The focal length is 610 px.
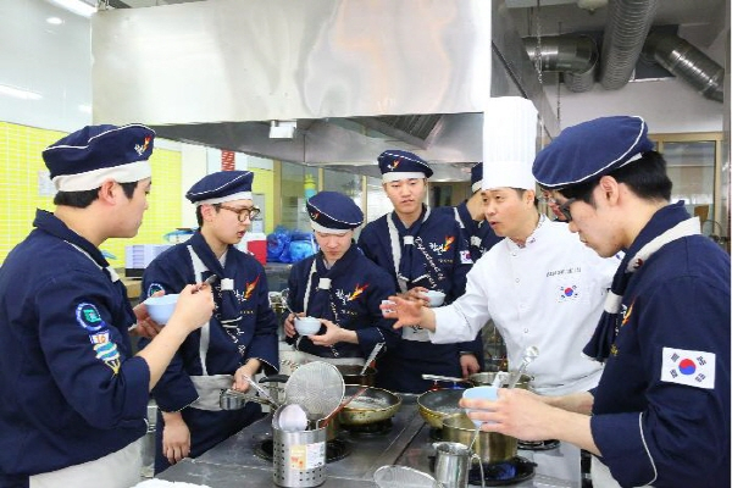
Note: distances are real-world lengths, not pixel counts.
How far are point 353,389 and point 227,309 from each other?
1.90ft

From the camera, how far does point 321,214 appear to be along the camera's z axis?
264 centimetres

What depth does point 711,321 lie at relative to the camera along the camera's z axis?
1087 millimetres

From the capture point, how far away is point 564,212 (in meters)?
1.40

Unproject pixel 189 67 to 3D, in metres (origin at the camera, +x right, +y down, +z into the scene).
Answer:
(-0.68, -0.68, 2.33)

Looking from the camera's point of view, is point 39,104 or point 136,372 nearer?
point 136,372

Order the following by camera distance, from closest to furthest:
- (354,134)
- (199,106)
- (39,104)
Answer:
1. (199,106)
2. (354,134)
3. (39,104)

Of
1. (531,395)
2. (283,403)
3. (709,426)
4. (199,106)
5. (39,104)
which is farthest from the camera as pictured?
(39,104)

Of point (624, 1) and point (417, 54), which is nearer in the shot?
point (417, 54)

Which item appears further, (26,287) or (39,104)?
(39,104)

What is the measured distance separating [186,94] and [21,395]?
4.38 feet

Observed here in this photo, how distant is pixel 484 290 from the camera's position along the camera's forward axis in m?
2.38

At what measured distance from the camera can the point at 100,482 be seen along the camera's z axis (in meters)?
1.49

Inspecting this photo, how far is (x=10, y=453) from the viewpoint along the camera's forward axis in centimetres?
140

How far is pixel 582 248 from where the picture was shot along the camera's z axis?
85.5 inches

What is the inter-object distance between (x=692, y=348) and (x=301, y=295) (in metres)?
1.99

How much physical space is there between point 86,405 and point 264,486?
47cm

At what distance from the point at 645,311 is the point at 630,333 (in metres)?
0.09

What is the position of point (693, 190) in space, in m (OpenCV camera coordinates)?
(4.31, -0.70, 7.98)

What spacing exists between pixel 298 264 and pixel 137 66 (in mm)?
1114

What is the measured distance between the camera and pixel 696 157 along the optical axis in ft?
26.0

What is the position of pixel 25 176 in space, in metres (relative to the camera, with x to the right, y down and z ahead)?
(-2.63, -0.52, 4.68)

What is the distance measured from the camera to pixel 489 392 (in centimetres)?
151
